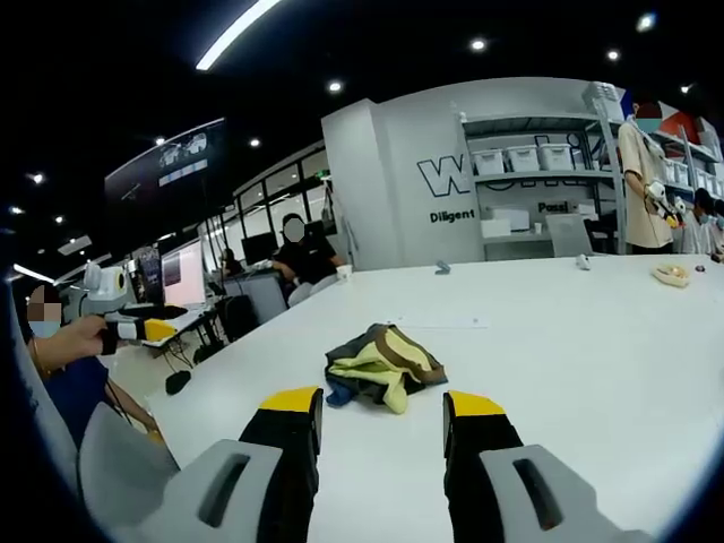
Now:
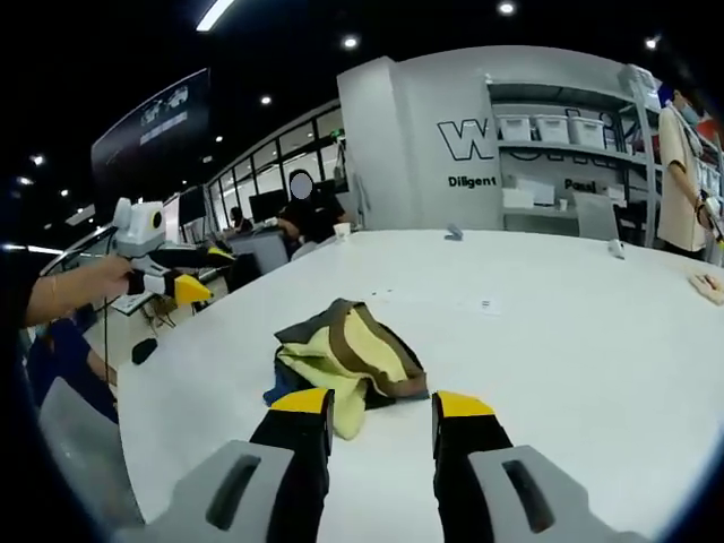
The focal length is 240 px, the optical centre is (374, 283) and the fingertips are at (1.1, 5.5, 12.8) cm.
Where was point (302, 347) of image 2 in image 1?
[353, 360]
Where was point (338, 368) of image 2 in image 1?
[389, 366]
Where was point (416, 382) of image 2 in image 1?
[438, 372]
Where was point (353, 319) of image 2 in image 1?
[390, 335]
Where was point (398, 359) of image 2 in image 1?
[425, 356]
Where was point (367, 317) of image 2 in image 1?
[399, 333]
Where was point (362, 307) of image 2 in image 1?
[394, 327]
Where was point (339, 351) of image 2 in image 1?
[388, 355]
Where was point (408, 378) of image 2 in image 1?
[432, 369]
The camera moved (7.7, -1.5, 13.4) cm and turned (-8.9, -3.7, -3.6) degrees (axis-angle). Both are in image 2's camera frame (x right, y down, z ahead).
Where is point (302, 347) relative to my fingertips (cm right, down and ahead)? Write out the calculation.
Same point in image 1: (353, 360)
Lens distortion: small
With the camera's turn undone = (353, 360) rotated by (8.9, 3.7, 3.6) degrees = (366, 319)
Shift in x = 366 - 302 = 64 px
Pixels from centre = 366 - 374 = -8 px
Depth = (focal length * move right - pixels from centre * move ahead) / shift = (240 * 7.7 - (-8) * 13.4) / 64 = (1848 - (-107.2)) / 64 = 1955.2 / 64 = 30.6 cm
Right of the camera ~ -9.8 cm
Down from the camera ~ 8.7 cm
Offset = (right, down, depth) - fingertips = (-9.8, 8.7, 30.6) - (1.1, 5.5, 12.8) = (-10.9, 3.2, 17.8) cm
Between the fingers? no
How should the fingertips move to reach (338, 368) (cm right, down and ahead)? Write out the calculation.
Same point in image 1: (389, 366)
Lens distortion: small
With the camera's turn undone = (389, 366) rotated by (8.9, 3.7, 3.6) degrees = (400, 328)
Shift in x = 400 - 338 = 62 px
Pixels from centre = 400 - 374 = 26 px
Depth = (focal length * move right - pixels from centre * move ahead) / shift = (240 * 7.7 - 26 * 13.4) / 62 = (1848 - 348.4) / 62 = 1499.6 / 62 = 24.2 cm
Right of the camera ~ -3.8 cm
Down from the camera ~ 9.0 cm
Offset = (right, down, depth) - fingertips = (-3.8, 9.0, 24.2) - (1.1, 5.5, 12.8) = (-4.9, 3.5, 11.4) cm
Between the fingers? no
